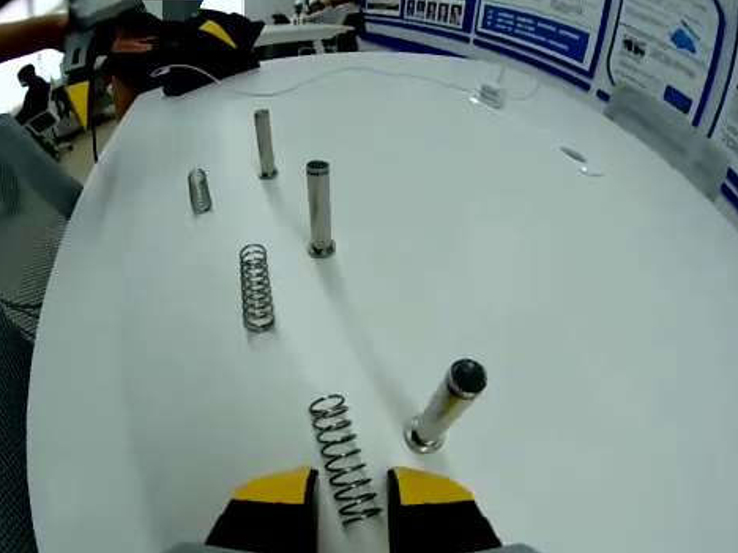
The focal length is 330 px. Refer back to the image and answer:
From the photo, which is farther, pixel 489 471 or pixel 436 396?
pixel 489 471

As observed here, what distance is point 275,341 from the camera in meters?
0.155

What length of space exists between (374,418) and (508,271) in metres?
0.127

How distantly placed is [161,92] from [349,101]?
49.2cm

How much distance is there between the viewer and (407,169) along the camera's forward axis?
278 mm

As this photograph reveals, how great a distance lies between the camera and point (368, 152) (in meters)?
0.299

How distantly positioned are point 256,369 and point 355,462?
62mm

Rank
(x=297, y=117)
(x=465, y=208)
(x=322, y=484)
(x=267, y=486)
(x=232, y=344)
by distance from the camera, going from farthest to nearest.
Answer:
(x=297, y=117) > (x=465, y=208) > (x=232, y=344) > (x=322, y=484) > (x=267, y=486)

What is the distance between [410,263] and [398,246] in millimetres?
17

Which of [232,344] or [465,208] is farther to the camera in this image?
[465,208]

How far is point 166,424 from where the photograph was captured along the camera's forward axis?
11.9 cm

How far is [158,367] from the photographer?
13.8 centimetres

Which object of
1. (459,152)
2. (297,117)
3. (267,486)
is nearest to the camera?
(267,486)

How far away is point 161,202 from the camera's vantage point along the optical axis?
9.32 inches

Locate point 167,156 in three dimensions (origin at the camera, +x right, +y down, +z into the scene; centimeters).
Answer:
(-21.5, -13.8, 30.0)

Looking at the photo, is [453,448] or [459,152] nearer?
[453,448]

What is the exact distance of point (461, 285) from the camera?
188 mm

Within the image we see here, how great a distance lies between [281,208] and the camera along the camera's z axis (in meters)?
0.228

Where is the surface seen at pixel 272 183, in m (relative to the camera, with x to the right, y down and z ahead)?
(-0.077, -0.076, 0.253)

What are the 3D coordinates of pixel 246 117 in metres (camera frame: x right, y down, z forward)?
(-0.151, -0.207, 0.370)

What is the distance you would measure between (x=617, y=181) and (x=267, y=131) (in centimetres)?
43.1

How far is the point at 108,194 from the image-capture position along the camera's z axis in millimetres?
253

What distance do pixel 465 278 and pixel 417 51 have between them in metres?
3.834
